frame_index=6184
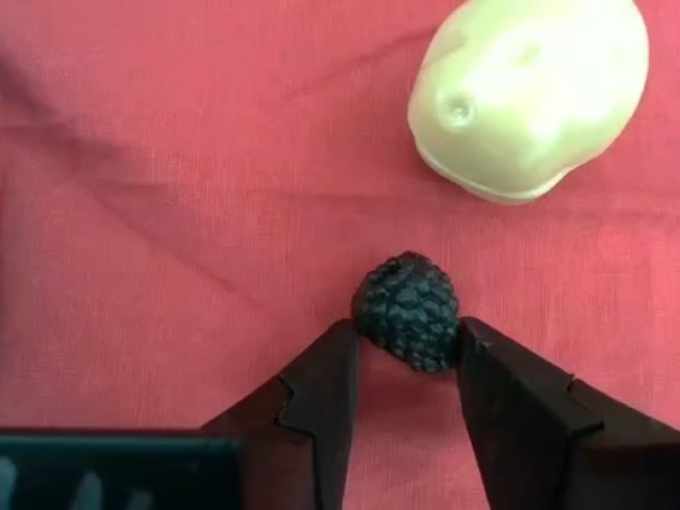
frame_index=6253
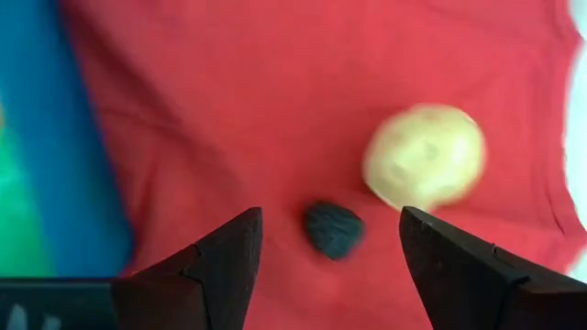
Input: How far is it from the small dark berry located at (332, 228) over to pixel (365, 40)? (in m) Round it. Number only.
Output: 0.10
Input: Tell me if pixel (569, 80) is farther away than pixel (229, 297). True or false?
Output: True.
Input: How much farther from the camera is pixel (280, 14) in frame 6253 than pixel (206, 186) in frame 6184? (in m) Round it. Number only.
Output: 0.04
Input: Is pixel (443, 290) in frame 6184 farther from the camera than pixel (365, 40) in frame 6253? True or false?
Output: False.
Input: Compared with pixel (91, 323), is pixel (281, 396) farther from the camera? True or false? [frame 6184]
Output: False.
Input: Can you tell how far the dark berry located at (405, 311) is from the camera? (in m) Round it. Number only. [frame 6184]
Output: 0.10
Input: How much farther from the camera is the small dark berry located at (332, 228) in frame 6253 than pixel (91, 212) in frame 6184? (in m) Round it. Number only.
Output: 0.03
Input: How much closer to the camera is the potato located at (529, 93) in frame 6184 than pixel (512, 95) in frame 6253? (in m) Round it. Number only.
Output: 0.08
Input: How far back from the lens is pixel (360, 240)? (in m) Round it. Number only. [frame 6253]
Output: 0.14
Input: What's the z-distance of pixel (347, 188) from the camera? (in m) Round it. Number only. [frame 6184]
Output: 0.12
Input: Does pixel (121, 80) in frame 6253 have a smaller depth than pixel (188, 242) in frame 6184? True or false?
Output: False.
